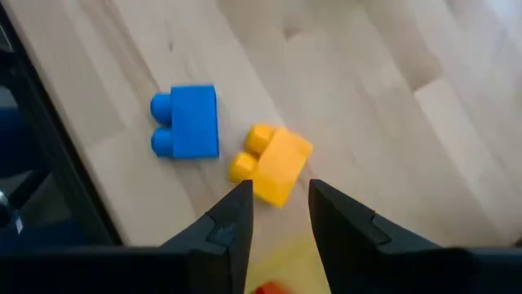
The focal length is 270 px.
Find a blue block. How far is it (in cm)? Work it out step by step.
Pixel: (183, 109)
Edge pixels: (184, 86), (185, 157)
Span in pixels = √((185 − 184)² + (157 − 86)²) = 71 px
Physical span ≈ 6.3 cm
Distance = focal length × physical span / span in pixels = 270 × 6.3 / 71 = 24.0 cm
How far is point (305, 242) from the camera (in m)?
0.258
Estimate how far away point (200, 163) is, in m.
0.259
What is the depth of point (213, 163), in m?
0.260
